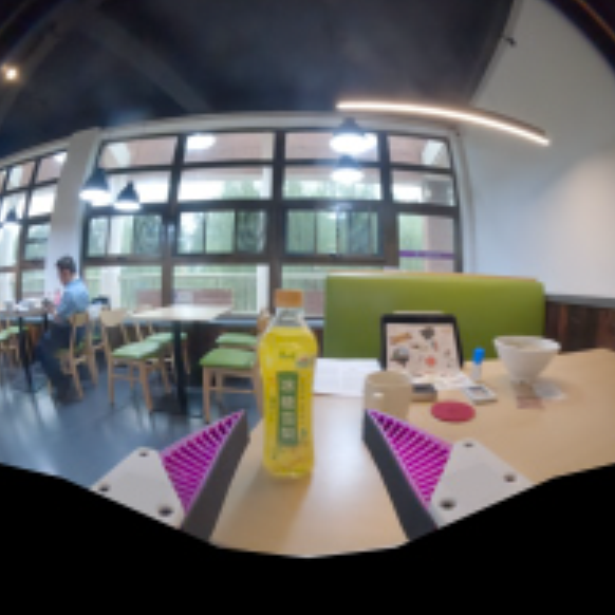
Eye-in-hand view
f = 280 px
depth from camera for the spot at (229, 299)
Report lengths in metres. Answer: 3.24
depth from camera for the small framed card at (423, 347)
Report lengths in metres. Answer: 0.75
depth from camera for the bottle at (286, 404)
Report lengths in metres. Answer: 0.27
depth from camera for the white bowl at (527, 359)
Report lengths in metres. Answer: 0.47
depth from camera for the bench at (435, 299)
Report lengths in metres. Answer: 1.28
depth from camera for the spot at (318, 239)
Report lengths in metres. Answer: 3.19
Please determine whether the spot at (207, 185) is closer to the camera than the spot at (198, 407). Yes or no? Answer: no
Who is nearer to the camera, the spot at (318, 71) or the spot at (423, 201)? Answer: spot at (318, 71)
